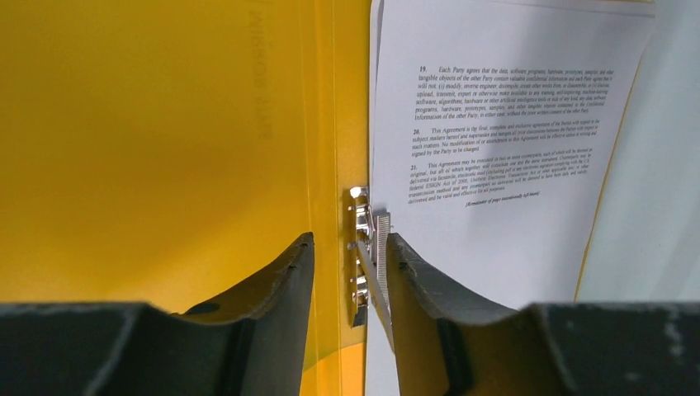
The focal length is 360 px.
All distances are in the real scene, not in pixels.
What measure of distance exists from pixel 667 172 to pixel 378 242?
0.31m

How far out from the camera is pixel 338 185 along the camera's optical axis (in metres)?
0.20

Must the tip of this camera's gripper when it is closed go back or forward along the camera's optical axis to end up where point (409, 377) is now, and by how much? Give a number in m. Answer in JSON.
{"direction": "back", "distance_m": 0.058}

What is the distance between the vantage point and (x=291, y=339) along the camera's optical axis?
0.314ft

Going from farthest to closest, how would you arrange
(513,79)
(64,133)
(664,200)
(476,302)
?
(664,200), (513,79), (64,133), (476,302)

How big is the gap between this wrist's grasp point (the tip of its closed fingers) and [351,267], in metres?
0.07

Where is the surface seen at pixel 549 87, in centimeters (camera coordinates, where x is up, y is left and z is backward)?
(7.5, -13.2, -23.7)

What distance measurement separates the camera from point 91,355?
31 mm

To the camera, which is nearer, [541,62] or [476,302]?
[476,302]

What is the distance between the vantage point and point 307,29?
0.535 ft

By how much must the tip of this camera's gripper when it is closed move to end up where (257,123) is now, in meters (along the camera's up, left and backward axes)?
(0.054, 0.043, -0.017)

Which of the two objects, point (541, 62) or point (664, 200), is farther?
point (664, 200)

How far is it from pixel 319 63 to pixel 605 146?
0.25m

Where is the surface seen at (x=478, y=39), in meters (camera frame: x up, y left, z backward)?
(0.091, -0.072, -0.202)

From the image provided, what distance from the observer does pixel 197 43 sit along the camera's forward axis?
5.68 inches

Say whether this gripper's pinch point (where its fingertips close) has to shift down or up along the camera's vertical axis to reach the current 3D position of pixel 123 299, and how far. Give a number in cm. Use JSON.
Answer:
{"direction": "down", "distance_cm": 2.8}

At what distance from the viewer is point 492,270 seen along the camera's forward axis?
27.3 centimetres

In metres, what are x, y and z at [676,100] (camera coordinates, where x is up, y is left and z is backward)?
(0.084, -0.277, -0.301)

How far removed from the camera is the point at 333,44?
0.17 m

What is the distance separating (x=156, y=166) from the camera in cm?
15.3

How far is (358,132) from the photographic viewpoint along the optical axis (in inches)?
7.52

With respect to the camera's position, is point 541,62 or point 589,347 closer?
point 589,347

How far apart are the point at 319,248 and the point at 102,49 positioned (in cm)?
13.4

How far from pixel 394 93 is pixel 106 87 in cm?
13.2

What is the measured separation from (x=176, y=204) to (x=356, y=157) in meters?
0.09

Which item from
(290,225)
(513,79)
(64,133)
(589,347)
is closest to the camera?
(589,347)
